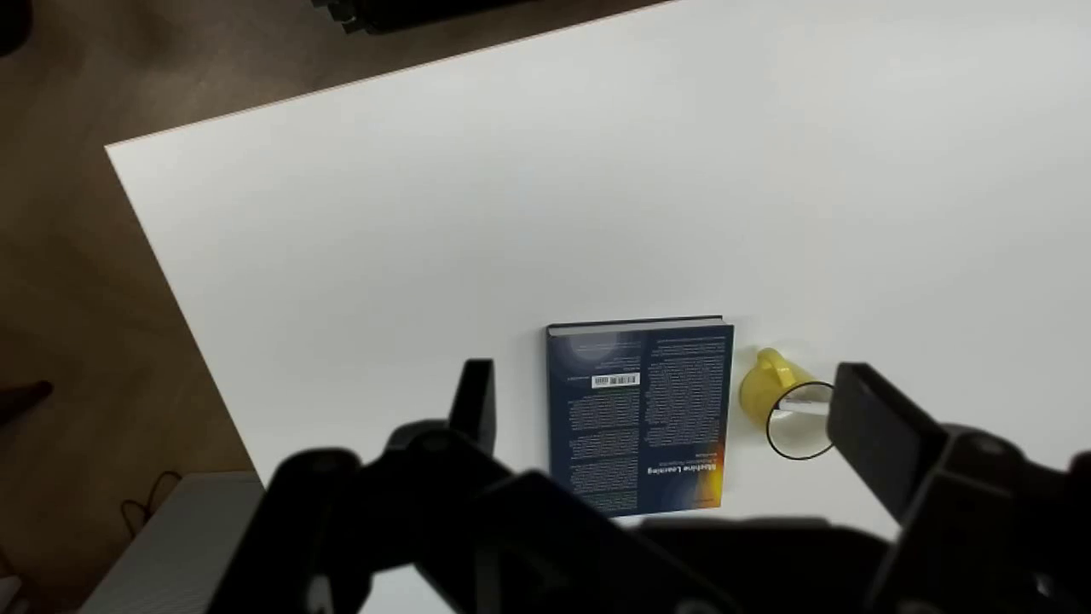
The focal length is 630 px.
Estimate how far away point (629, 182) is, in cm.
67.4
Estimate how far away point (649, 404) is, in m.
0.711
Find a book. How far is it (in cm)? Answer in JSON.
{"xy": [639, 426], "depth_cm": 71.8}
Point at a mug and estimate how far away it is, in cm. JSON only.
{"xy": [758, 396], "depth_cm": 70.3}
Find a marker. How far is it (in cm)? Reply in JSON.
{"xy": [802, 408], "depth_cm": 70.9}
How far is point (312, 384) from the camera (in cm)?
69.8
